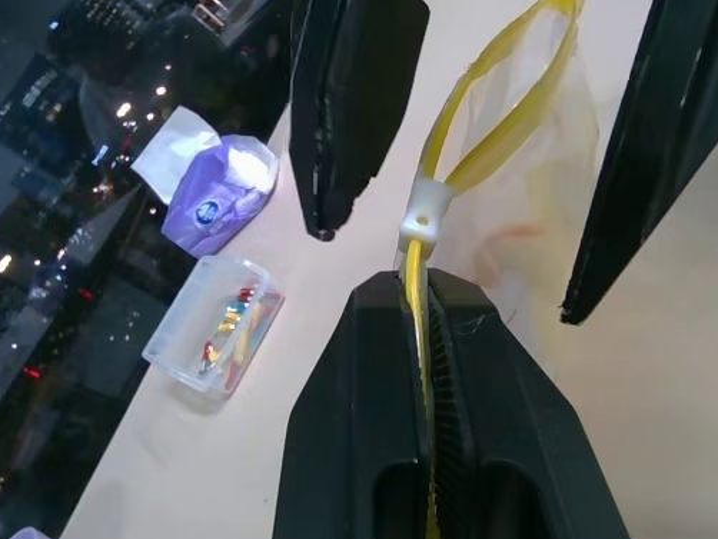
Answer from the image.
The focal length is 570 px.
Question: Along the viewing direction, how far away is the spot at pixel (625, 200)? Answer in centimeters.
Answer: 8.8

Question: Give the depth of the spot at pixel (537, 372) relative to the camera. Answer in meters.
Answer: 0.071

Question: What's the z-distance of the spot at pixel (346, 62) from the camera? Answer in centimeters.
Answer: 10.1

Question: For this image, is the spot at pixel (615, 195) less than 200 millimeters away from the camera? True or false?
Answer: true

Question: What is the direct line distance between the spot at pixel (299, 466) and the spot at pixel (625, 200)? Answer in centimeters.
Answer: 6.4

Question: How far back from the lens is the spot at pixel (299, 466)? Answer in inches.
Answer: 2.5

